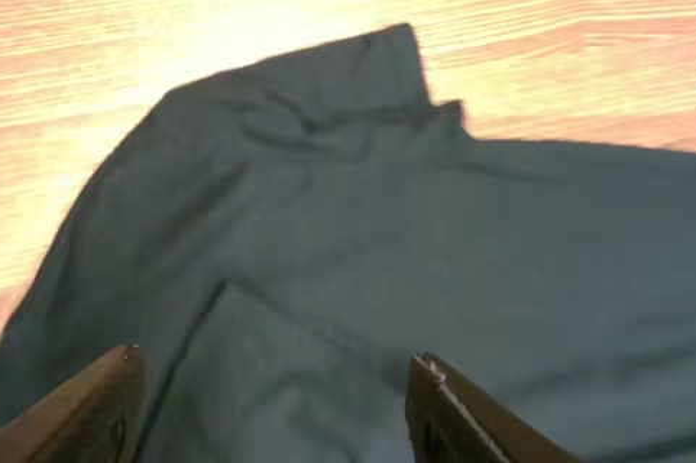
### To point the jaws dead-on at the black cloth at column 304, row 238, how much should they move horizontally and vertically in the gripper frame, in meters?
Move 0.016m to the right and 0.072m down.

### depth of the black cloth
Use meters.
Its depth is about 0.286m.

